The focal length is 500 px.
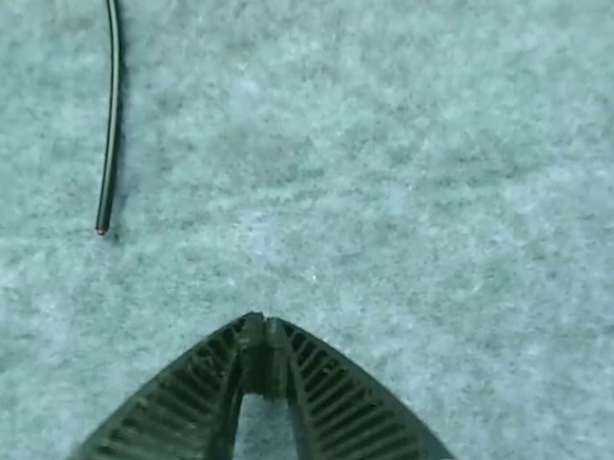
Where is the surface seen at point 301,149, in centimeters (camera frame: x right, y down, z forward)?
(-0.1, -2.1, 13.4)

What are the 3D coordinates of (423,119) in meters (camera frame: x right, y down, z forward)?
(0.031, -0.029, 0.133)

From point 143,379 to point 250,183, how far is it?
0.06m

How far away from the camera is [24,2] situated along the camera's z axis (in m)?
0.14

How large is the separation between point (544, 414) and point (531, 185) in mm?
57

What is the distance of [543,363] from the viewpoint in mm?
122

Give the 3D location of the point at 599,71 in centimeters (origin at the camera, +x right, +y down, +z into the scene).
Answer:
(7.7, -4.2, 13.2)

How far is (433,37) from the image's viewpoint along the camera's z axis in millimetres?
136

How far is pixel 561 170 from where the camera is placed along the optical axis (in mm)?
129

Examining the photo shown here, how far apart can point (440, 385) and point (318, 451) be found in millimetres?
51

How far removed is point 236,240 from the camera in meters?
0.13

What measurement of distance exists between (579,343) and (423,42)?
8.7cm

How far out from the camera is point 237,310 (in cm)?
12.9

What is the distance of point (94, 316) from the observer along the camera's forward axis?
0.13 metres

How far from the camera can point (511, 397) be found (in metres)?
0.12

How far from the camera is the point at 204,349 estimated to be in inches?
4.21

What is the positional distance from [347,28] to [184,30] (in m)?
0.05
